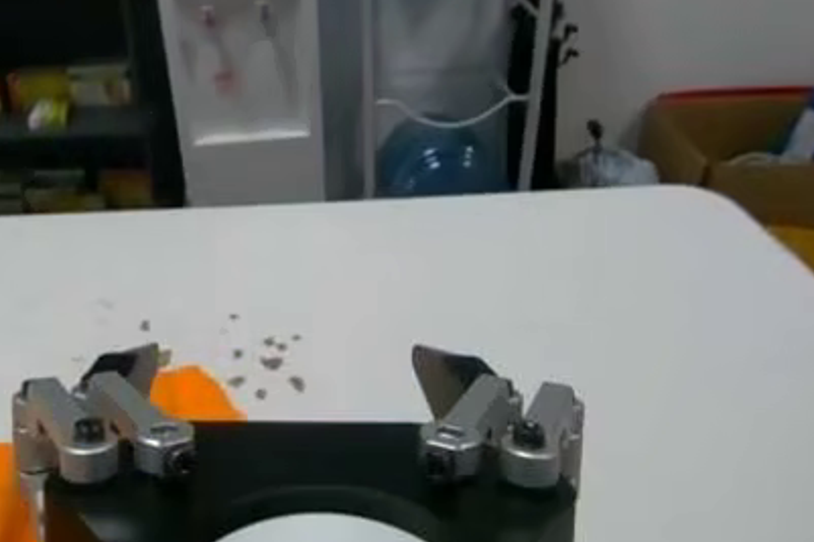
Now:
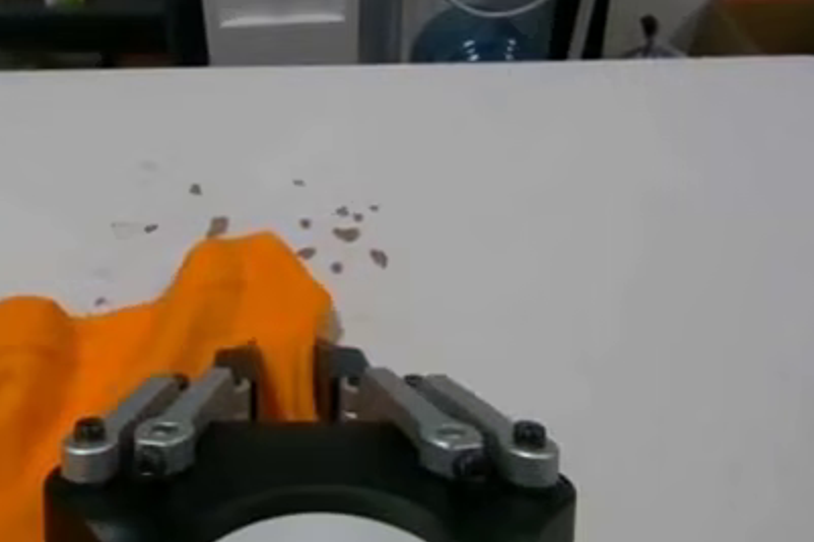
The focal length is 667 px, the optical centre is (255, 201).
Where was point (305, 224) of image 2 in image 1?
[237, 354]
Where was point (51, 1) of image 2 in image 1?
[35, 124]
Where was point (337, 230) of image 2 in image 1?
[264, 359]
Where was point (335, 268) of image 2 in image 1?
[259, 395]
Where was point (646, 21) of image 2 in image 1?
[592, 125]
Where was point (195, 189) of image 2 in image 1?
[145, 326]
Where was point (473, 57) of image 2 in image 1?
[433, 168]
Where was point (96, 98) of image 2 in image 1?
[64, 241]
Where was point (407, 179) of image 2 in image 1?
[326, 310]
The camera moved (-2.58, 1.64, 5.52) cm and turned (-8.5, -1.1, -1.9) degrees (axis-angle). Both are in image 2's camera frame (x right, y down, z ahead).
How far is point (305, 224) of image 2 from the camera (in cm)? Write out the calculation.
Same point in image 1: (237, 354)
Lens distortion: small
Corrected for the turn = (237, 354) rotated by (8.5, 1.1, 1.9) degrees = (247, 252)
Shift in x = 247 - 305 = -58 px
Pixels from centre = 247 - 255 = -8 px
Depth = (focal length × move right - pixels from centre × move ahead) / shift = (667 × (-2.58) - (-8) × 5.52) / (-58) = (-1720.86 - (-44.16)) / (-58) = -1676.7 / (-58) = 28.9 cm
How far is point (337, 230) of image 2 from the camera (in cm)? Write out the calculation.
Same point in image 1: (264, 359)
Lens distortion: small
Corrected for the turn = (264, 359) rotated by (8.5, 1.1, 1.9) degrees = (273, 258)
Shift in x = 273 - 337 = -64 px
Pixels from centre = 273 - 255 = 18 px
Depth = (focal length × move right - pixels from centre × move ahead) / shift = (667 × (-2.58) - 18 × 5.52) / (-64) = (-1720.86 - 99.36) / (-64) = -1820.22 / (-64) = 28.4 cm
